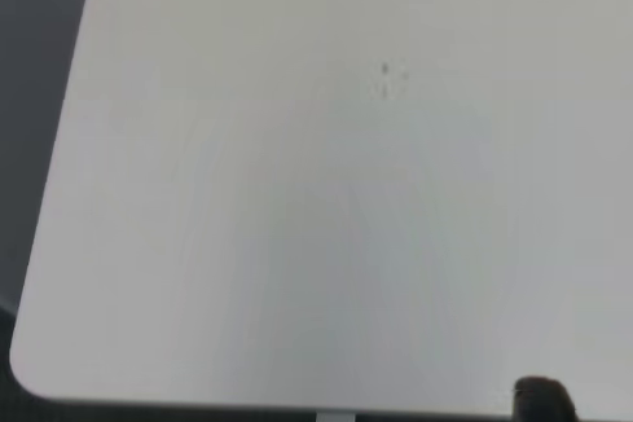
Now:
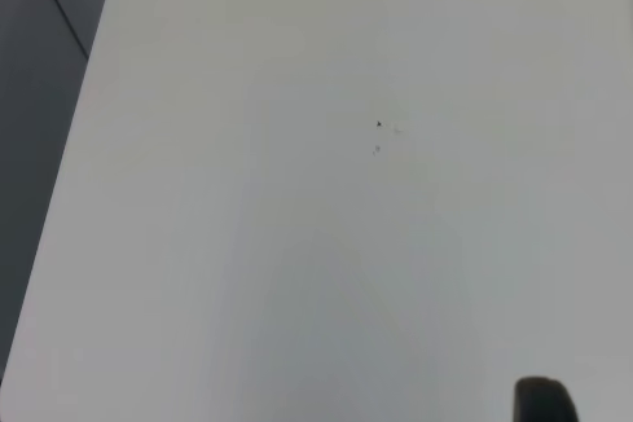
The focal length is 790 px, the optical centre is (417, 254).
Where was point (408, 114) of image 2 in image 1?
[412, 59]
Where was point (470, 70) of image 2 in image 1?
[476, 12]
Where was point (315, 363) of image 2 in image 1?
[317, 317]
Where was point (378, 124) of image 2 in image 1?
[383, 68]
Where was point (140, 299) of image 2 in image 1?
[141, 251]
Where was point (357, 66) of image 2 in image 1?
[359, 7]
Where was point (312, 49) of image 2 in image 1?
out of view
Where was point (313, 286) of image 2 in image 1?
[315, 239]
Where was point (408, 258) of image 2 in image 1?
[411, 210]
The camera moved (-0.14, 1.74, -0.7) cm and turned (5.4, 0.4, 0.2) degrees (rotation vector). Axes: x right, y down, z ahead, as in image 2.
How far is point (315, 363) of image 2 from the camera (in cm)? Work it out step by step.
Match in image 1: (317, 317)
Lens distortion: small
Without the rotation = (317, 317) rotated by (-5.4, -0.4, -0.2) degrees = (310, 393)
Parallax in y = 393 − 363 = 30 px
Pixels from centre = 393 − 254 = 139 px
Depth = (focal length × move down − pixels from centre × move ahead) ÷ parallax = (790 × 1.74 − 139 × (-0.7)) ÷ 30 = (1374.6 − (-97.3)) ÷ 30 = 1471.9 ÷ 30 = 49.1 cm
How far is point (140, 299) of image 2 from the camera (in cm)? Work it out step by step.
Match in image 1: (141, 251)
Lens distortion: small
Without the rotation = (141, 251) rotated by (-5.4, -0.4, -0.2) degrees = (134, 327)
Parallax in y = 327 − 299 = 28 px
Pixels from centre = 327 − 254 = 73 px
Depth = (focal length × move down − pixels from centre × move ahead) ÷ parallax = (790 × 1.74 − 73 × (-0.7)) ÷ 28 = (1374.6 − (-51.1)) ÷ 28 = 1425.7 ÷ 28 = 50.9 cm
